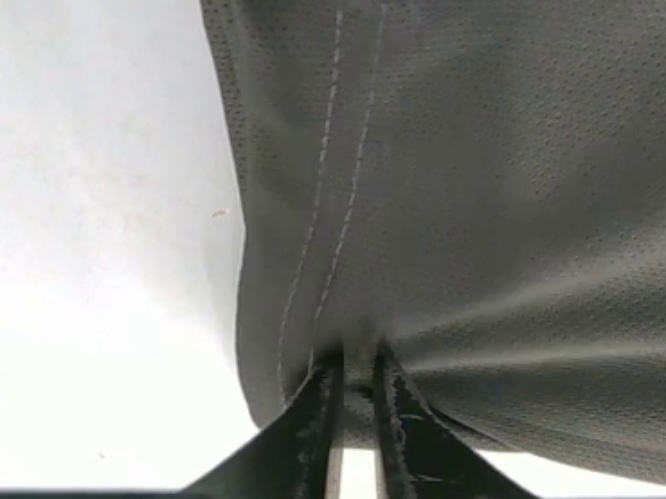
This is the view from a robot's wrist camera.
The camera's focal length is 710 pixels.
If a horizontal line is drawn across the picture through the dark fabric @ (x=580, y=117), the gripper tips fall below it.
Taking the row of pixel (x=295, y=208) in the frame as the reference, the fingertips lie below it.
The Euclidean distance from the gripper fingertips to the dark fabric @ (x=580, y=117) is 6.9 centimeters.
